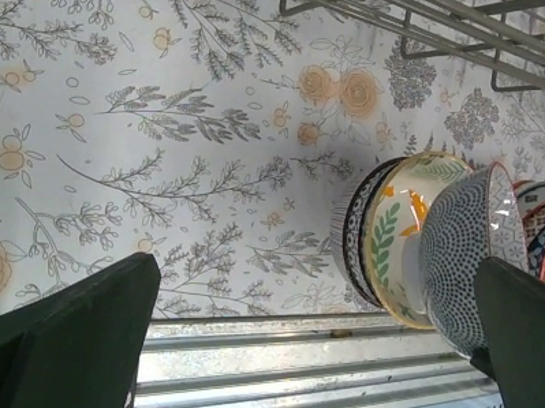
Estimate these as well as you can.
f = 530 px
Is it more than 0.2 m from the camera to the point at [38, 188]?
yes
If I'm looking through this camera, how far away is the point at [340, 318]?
0.442 m
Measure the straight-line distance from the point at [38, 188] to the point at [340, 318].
0.249 m
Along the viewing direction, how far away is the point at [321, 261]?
0.427 m
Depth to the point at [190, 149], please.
0.366 m
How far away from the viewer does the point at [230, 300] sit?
0.393 m
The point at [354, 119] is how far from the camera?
0.427 m
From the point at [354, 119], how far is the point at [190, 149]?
0.140 m
